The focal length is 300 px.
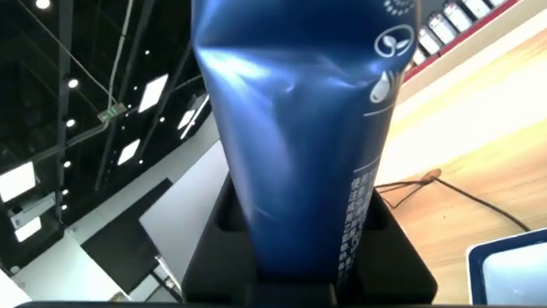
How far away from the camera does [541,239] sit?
0.260m

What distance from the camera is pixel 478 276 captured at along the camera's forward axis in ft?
0.942

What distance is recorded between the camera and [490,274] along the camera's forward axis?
0.280 metres

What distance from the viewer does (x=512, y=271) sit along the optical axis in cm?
26.7

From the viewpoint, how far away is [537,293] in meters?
0.246

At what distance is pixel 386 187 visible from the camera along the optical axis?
71.3 centimetres

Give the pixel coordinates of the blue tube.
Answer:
(298, 143)

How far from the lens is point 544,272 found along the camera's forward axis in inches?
9.77

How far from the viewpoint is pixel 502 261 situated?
0.906 feet
